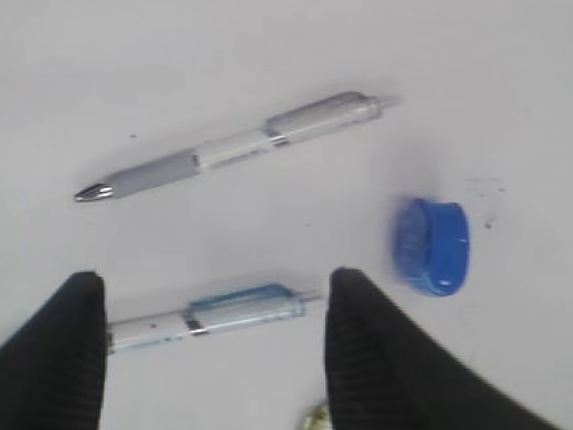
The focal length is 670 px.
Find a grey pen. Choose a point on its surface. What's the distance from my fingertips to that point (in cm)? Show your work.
Where the fingertips would meet: at (216, 318), depth ~ 12.0 cm
Grey pen: at (233, 146), depth ~ 28.9 cm
Forward = object depth - fingertip depth = 28.9 - 12.0 = 16.9 cm
Right of the fingertips ~ 1.0 cm
Down from the fingertips ~ -3.0 cm
Straight-line distance = sqrt(forward**2 + right**2 + down**2) = sqrt(16.9**2 + 1.0**2 + (-3.0)**2) = 17.2 cm
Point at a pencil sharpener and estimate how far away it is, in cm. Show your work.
Pixel: (430, 242)
Edge pixels: (430, 200), (430, 295)
Apparent size = 295 - 200 = 95 px
Physical size ~ 3.8 cm
Depth = focal length * physical size / apparent size = 670 * 3.8 / 95 = 26.8 cm
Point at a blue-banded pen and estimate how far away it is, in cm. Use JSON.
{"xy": [211, 315], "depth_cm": 28.8}
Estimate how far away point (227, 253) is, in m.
0.297
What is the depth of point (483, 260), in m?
0.303
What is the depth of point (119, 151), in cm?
29.5
